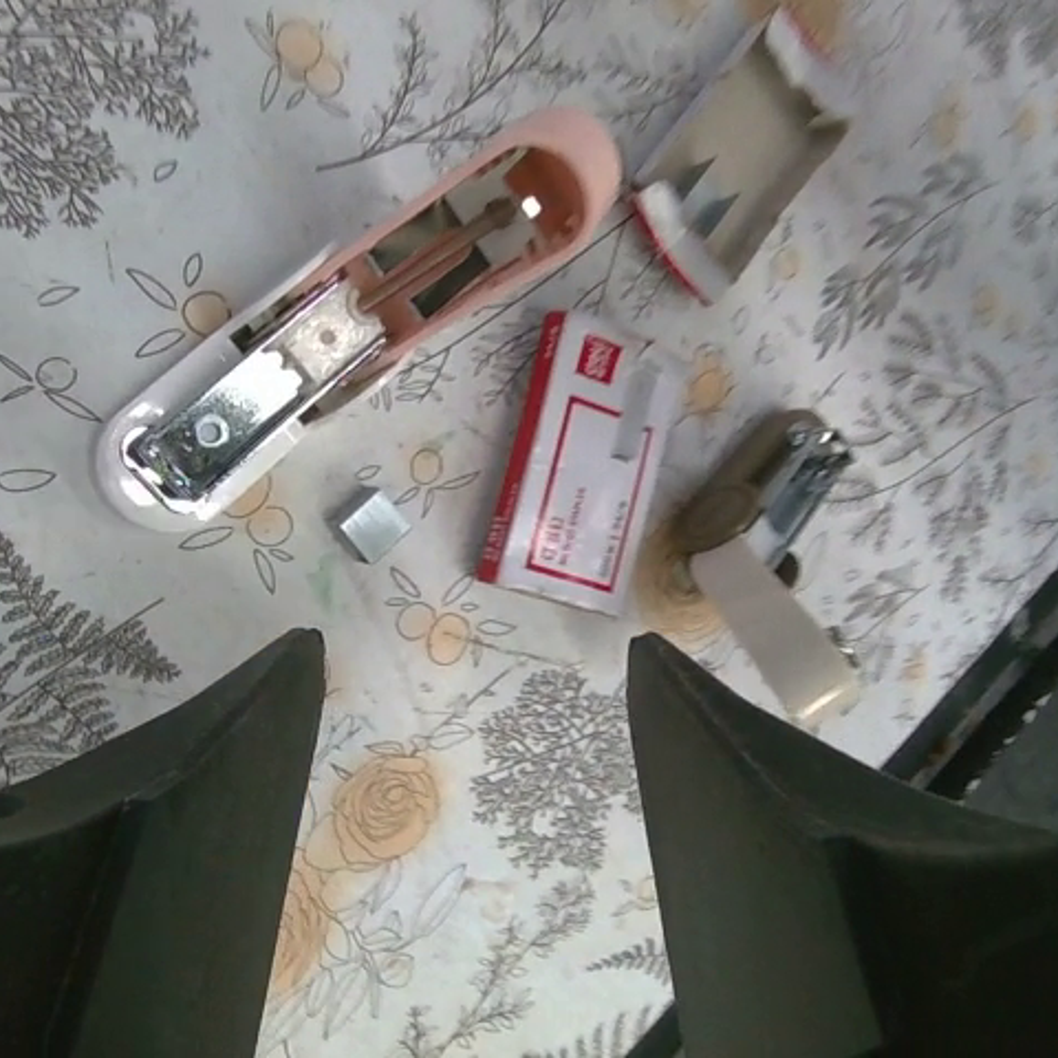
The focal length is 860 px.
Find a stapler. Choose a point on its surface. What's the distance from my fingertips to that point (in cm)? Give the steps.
Where the fingertips would meet: pixel (470, 648), depth ≈ 14.9 cm
Stapler: pixel (514, 210), depth ≈ 14.0 cm
Forward = object depth − fingertip depth = 14.0 − 14.9 = -0.9 cm
Right of the fingertips ≈ 0.7 cm
Down from the fingertips ≈ -7.3 cm
Total distance = √(forward² + right² + down²) = √((-0.9)² + 0.7² + (-7.3)²) = 7.4 cm
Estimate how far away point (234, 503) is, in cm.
18.2
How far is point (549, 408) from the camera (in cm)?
20.1
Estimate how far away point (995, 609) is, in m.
0.320
